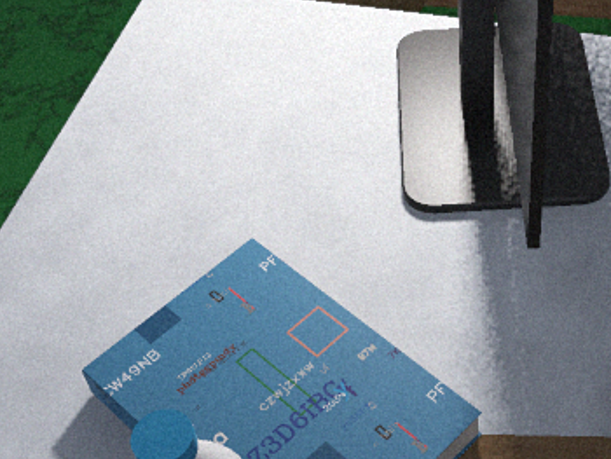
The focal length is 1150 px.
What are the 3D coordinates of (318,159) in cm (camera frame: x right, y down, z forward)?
(1.1, -5.9, 97.6)

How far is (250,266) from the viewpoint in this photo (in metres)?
0.870

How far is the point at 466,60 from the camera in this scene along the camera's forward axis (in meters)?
0.903

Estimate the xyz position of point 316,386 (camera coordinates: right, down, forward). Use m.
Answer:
(0.008, 0.107, 0.794)

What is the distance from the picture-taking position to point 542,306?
851 mm

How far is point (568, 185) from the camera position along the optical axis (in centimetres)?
91.1

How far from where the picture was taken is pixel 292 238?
0.923 m

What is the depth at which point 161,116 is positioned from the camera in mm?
1032

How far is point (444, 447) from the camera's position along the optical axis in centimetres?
75.2

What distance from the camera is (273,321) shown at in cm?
83.4

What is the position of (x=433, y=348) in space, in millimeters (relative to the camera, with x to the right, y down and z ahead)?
(93, 87, 839)

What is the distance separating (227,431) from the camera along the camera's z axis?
78.0cm
